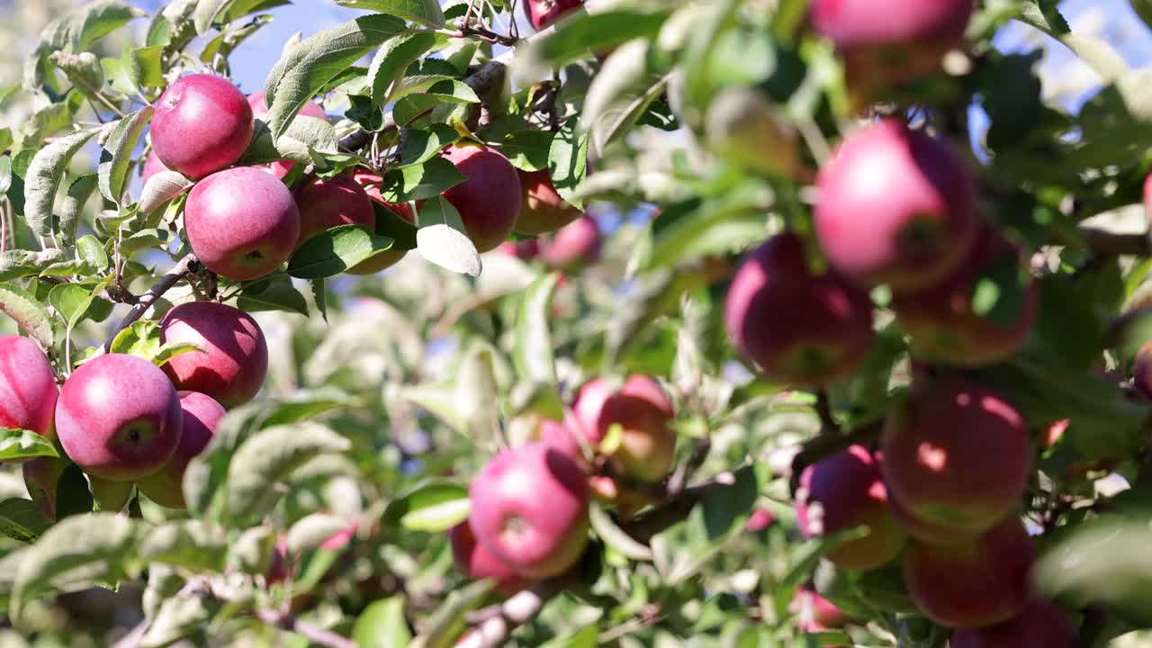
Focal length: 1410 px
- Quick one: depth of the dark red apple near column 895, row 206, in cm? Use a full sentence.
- In camera coordinates, the dark red apple near column 895, row 206 has a depth of 58.8 centimeters.
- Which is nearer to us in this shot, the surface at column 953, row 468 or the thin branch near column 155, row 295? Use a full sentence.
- The surface at column 953, row 468 and the thin branch near column 155, row 295 differ in depth, and the closer of them is the surface at column 953, row 468.
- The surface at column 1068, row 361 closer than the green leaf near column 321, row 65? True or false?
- True
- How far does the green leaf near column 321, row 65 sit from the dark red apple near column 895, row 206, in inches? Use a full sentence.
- The dark red apple near column 895, row 206 and the green leaf near column 321, row 65 sit about 16.8 inches from each other.
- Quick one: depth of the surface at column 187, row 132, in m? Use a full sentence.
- The distance between the lens and the surface at column 187, row 132 is 0.883 meters.
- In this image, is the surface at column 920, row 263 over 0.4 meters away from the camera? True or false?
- True
